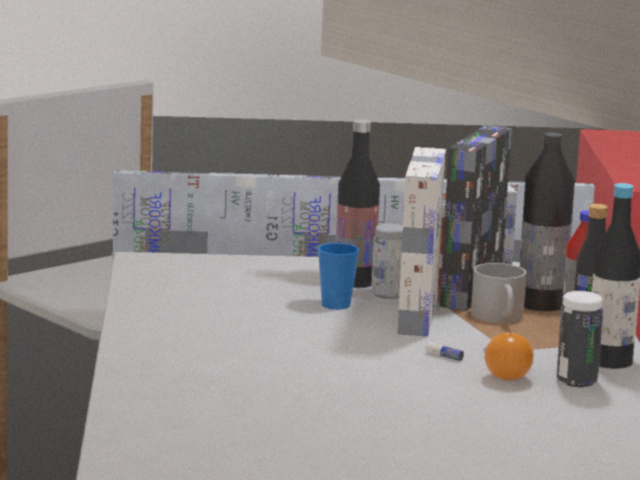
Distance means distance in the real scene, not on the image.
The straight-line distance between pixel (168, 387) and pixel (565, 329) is 2 feet.
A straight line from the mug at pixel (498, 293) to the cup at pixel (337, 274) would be 1 foot long.
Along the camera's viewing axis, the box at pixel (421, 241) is 12 feet out.
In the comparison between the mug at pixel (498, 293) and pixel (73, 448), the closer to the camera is the mug at pixel (498, 293).
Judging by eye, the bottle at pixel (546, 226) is 13 feet from the camera.
